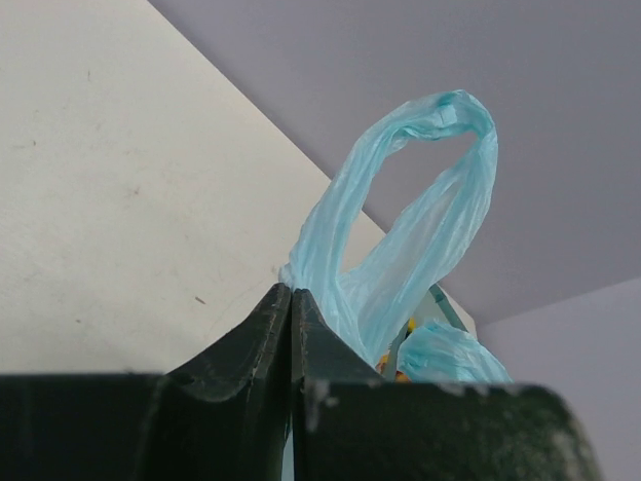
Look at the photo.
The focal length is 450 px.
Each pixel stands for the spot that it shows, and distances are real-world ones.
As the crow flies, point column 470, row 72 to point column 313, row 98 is 8.8 inches.
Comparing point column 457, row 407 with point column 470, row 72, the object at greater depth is point column 470, row 72.
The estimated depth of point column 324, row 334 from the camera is 3.9 inches.
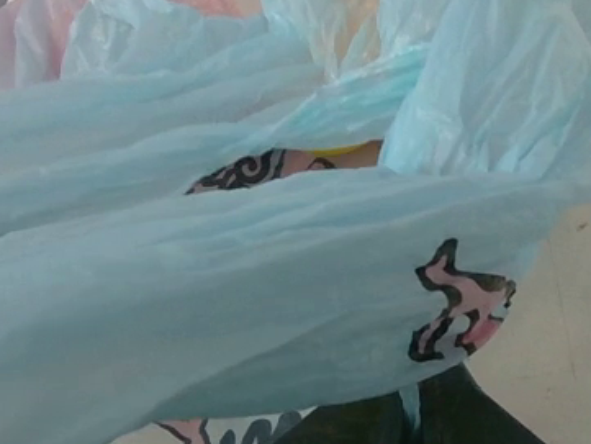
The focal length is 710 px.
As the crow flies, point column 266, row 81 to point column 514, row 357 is 4.7 inches.
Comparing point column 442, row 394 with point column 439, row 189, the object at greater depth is point column 439, row 189.
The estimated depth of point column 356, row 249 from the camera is 4.8 inches.
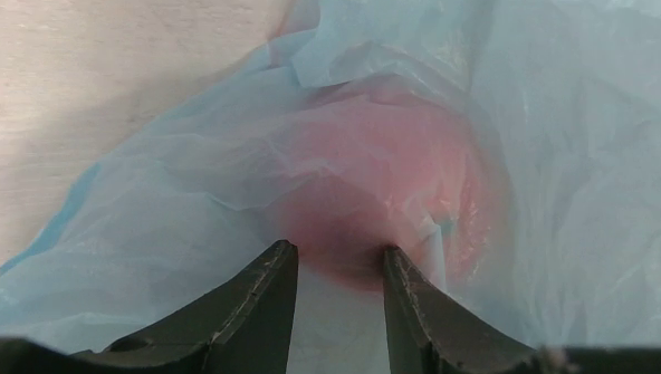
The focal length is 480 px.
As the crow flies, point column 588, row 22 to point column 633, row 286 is 4.9 inches.
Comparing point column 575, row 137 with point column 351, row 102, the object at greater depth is point column 575, row 137.
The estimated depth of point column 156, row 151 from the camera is 6.1 inches.
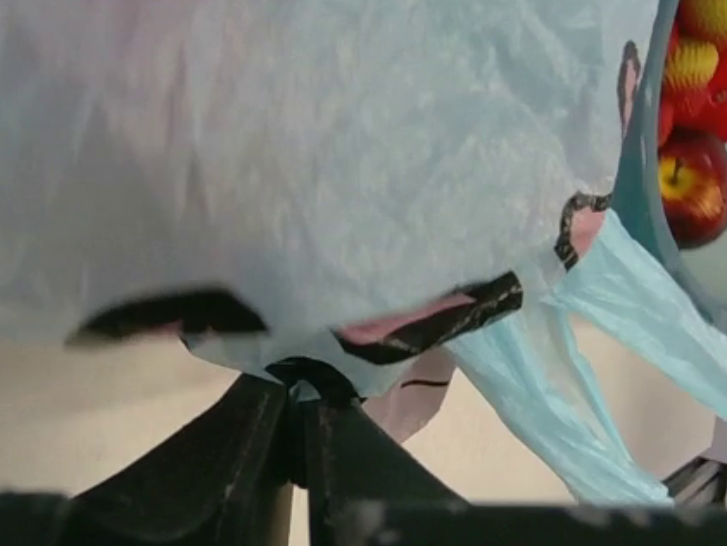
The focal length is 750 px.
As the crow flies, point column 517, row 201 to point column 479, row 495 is 12.1 inches.
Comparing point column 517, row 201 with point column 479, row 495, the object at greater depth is point column 479, row 495.
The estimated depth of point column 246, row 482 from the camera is 3.2 inches.
